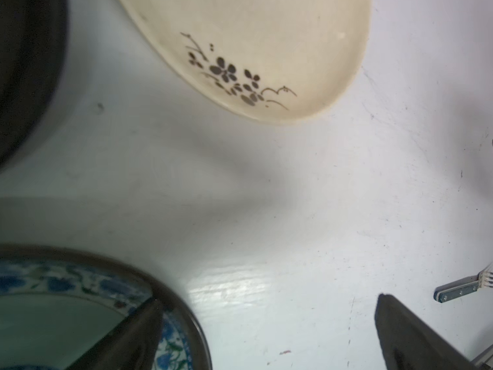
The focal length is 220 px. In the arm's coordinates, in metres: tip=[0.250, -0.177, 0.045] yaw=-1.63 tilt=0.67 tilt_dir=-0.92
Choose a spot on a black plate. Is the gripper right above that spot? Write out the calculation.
Black plate: at (15, 24)
Spot straight below the gripper: (234, 274)
Gap right in the picture ≈ -0.077 m
Gap up in the picture ≈ 0.099 m
Picture right, in the arm's axes = (cos(yaw), sin(yaw)) = (cos(-1.63), sin(-1.63)) = (-0.059, -0.998)
Picture up, in the arm's axes = (-sin(yaw), cos(yaw)) = (0.998, -0.059)
Move = gap right * picture right + gap up * picture up = -0.077 * (-0.059, -0.998) + 0.099 * (0.998, -0.059) = (0.103, 0.071) m
Target = tip + move = (0.250, -0.177) + (0.103, 0.071) = (0.353, -0.106) m
Length of the move = sqrt(0.103^2 + 0.071^2) = 0.125 m
Lined up (within 0.02 m)? 0.125 >= 0.02, so no
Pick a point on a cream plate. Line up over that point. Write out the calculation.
Cream plate: at (267, 50)
Spot straight below the gripper: (234, 274)
Gap right in the picture ≈ 0.018 m
Gap up in the picture ≈ 0.119 m
Picture right, in the arm's axes = (cos(yaw), sin(yaw)) = (cos(-1.63), sin(-1.63)) = (-0.059, -0.998)
Picture up, in the arm's axes = (-sin(yaw), cos(yaw)) = (0.998, -0.059)
Move = gap right * picture right + gap up * picture up = 0.018 * (-0.059, -0.998) + 0.119 * (0.998, -0.059) = (0.118, -0.025) m
Target = tip + move = (0.250, -0.177) + (0.118, -0.025) = (0.368, -0.202) m
Length of the move = sqrt(0.118^2 + (-0.025)^2) = 0.121 m
Lined up before moving (within 0.02 m)? 0.121 >= 0.02, so no
